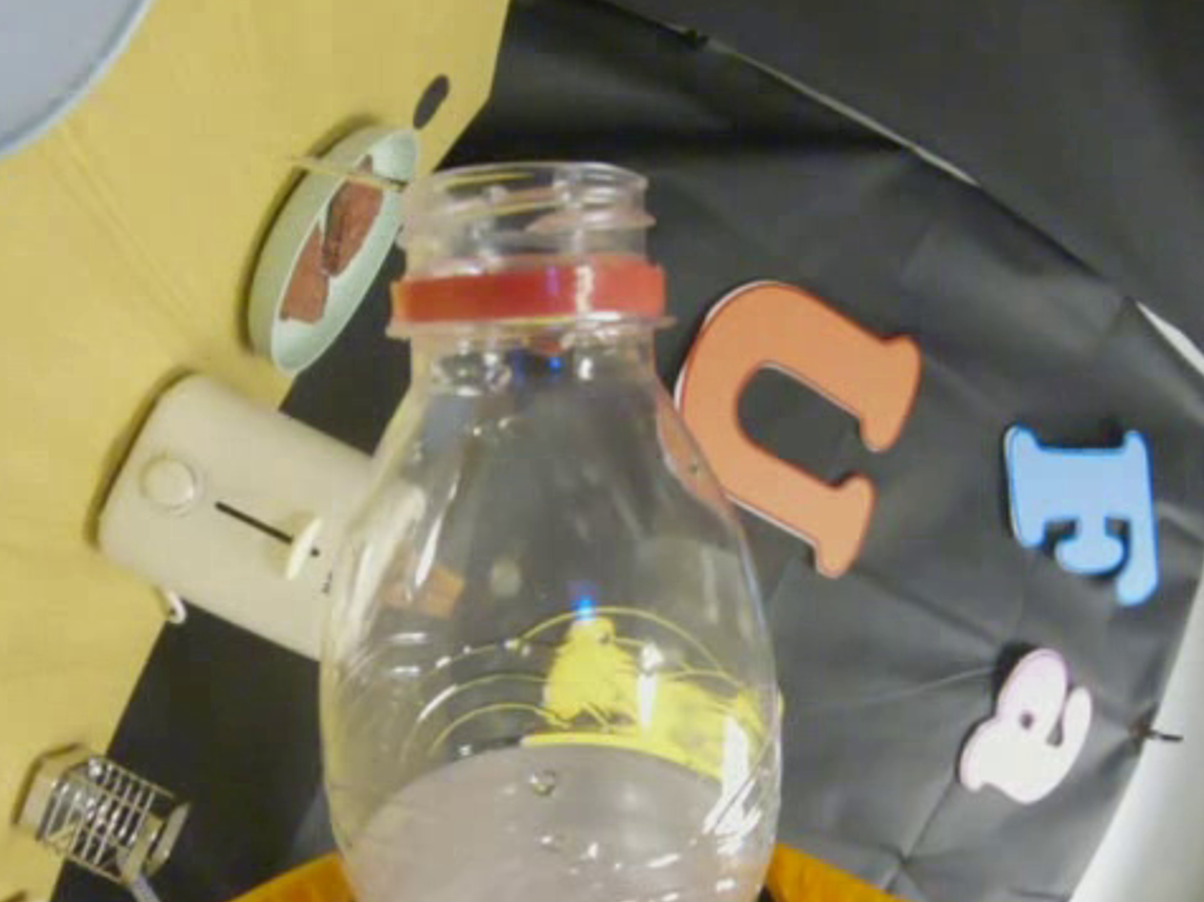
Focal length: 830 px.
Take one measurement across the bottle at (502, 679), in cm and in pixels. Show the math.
True size: about 5.5 cm
Endpoints: (320, 679), (774, 679)
Size in pixels = 774 - 320 = 454 px
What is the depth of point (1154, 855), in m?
1.65
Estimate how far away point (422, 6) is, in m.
0.48
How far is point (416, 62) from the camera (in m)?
0.54
